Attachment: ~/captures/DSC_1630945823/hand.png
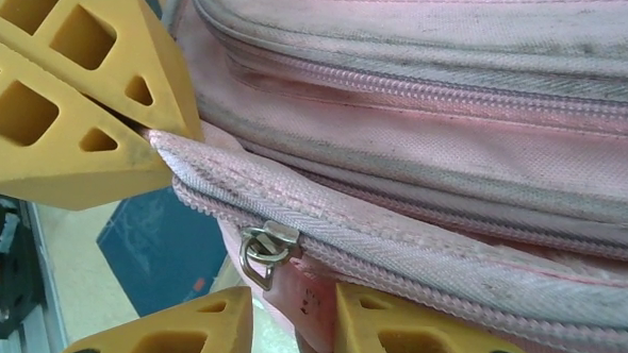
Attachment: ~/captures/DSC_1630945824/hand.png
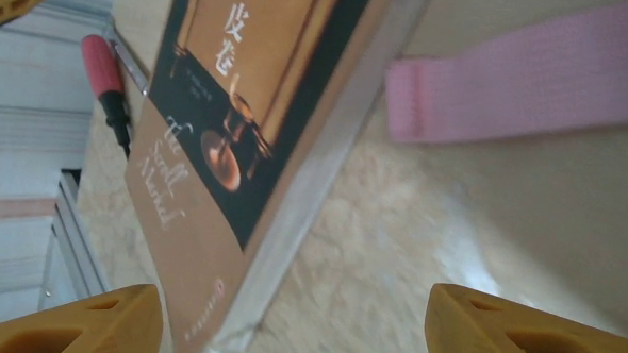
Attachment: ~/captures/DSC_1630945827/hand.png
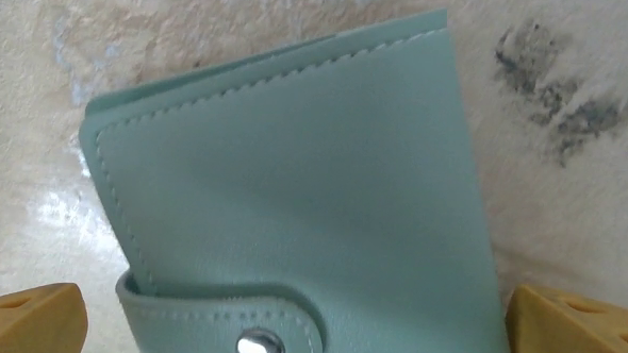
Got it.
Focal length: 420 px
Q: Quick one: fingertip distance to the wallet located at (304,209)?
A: About 3.1 cm straight-line.
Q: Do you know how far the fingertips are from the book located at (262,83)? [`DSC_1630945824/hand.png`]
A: About 9.8 cm straight-line.
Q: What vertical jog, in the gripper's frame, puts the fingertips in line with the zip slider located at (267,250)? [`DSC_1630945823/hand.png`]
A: The zip slider located at (267,250) is 1.8 cm up.
